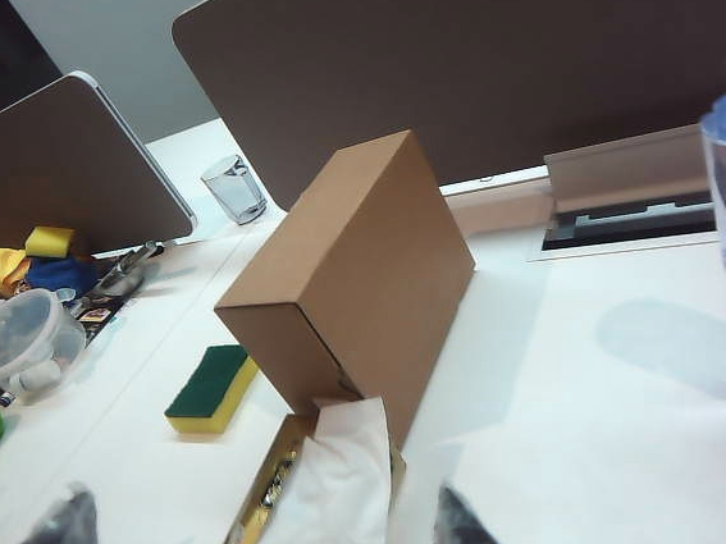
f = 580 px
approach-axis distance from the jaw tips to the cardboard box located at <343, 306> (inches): 11.6
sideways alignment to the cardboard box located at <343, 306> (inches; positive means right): +0.7
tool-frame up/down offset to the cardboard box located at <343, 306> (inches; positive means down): +6.8
